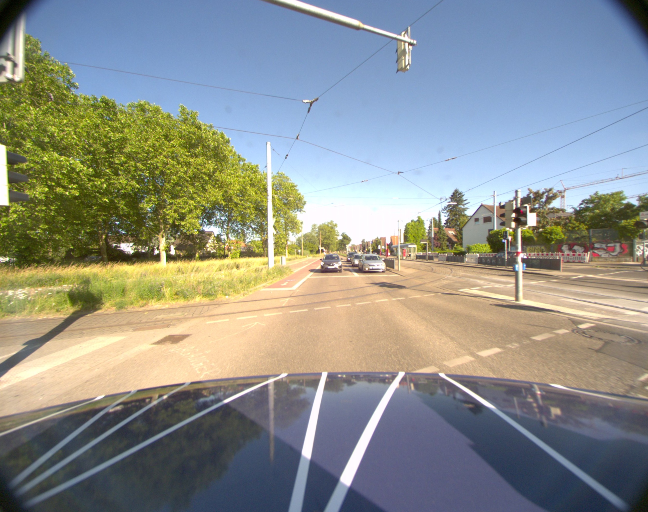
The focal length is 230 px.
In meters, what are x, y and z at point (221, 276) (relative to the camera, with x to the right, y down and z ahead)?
(-4.85, 0.84, 10.62)

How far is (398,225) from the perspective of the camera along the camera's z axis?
18010 mm

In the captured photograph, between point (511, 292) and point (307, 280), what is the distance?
1033 centimetres

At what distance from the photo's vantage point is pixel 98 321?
6.37 meters

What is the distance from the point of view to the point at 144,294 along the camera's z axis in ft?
24.4

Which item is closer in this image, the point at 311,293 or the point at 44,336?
the point at 44,336

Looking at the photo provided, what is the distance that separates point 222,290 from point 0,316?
5.62m

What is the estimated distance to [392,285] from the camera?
11404 mm

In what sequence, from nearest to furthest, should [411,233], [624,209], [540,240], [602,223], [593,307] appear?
[593,307]
[540,240]
[624,209]
[602,223]
[411,233]

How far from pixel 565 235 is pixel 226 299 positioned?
4134 centimetres

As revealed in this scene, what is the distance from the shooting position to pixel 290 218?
44.9 m

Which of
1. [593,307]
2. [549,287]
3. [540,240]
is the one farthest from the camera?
[540,240]

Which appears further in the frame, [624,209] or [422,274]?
[624,209]

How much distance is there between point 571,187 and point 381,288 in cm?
11054

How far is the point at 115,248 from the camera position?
44.2 m

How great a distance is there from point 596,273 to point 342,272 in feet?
55.0

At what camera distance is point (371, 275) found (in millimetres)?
16439

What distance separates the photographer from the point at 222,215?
42415mm

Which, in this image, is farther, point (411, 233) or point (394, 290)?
point (411, 233)

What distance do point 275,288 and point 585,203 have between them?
72.6m

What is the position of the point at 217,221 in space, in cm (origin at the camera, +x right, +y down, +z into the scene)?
(-1735, -587, 3656)

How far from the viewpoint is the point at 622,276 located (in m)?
12.9

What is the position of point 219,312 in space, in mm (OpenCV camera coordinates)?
(-3264, 1654, 7022)
